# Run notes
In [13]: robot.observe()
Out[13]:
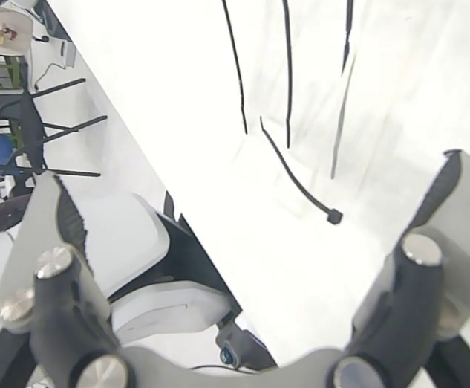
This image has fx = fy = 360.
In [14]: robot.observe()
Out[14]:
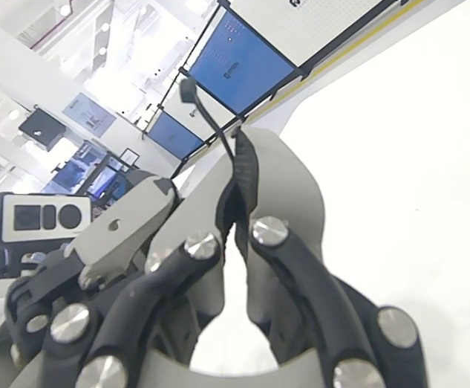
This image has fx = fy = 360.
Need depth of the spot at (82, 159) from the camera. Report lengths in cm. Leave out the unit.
440.8

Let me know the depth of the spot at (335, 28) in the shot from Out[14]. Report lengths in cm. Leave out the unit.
237.7

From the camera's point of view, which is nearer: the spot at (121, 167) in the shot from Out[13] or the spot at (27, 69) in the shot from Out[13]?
spot at (121, 167) in the shot from Out[13]

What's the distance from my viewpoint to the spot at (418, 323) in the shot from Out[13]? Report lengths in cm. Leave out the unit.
6.7

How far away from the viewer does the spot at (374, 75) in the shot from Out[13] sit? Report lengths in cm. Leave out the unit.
14.5

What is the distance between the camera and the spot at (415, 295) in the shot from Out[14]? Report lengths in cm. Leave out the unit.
22.8

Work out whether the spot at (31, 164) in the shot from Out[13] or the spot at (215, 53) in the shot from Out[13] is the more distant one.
spot at (31, 164) in the shot from Out[13]

